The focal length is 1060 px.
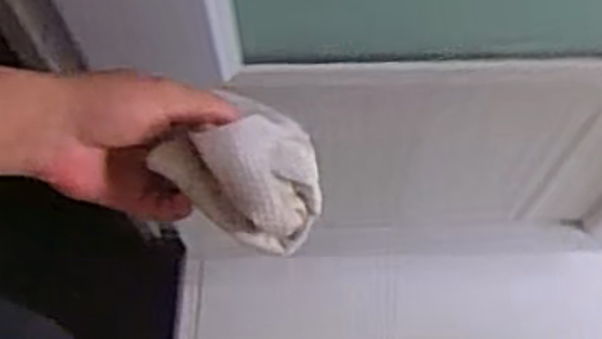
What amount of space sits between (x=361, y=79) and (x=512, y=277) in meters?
0.688

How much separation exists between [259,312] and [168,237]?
0.161 metres

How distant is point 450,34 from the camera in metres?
0.785

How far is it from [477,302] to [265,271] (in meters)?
0.294

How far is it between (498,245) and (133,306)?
50.4cm

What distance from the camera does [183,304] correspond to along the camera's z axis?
144.6cm

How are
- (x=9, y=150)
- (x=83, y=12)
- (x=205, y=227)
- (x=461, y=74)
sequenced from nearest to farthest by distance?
(x=9, y=150) < (x=83, y=12) < (x=461, y=74) < (x=205, y=227)

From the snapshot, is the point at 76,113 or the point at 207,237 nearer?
the point at 76,113

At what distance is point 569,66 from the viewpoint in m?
0.804

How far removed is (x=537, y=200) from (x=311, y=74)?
521 millimetres

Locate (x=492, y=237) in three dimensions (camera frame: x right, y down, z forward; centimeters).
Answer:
(25.7, 9.1, 141.4)

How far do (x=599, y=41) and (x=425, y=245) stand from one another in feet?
2.223

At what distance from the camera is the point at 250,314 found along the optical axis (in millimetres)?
1450

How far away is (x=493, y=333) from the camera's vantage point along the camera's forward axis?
4.738 feet

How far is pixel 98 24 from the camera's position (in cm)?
67.2

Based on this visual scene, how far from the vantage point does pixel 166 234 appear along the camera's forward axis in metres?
1.433

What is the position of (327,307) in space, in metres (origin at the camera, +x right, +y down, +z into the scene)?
(0.037, 0.190, 1.450)

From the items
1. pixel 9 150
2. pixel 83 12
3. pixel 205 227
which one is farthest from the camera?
pixel 205 227

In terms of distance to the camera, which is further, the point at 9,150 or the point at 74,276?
the point at 74,276

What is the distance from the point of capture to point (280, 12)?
758 millimetres

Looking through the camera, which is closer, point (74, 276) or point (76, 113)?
point (76, 113)

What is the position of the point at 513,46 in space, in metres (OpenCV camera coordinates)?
(0.161, -0.093, 0.796)

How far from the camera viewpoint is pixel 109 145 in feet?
1.835
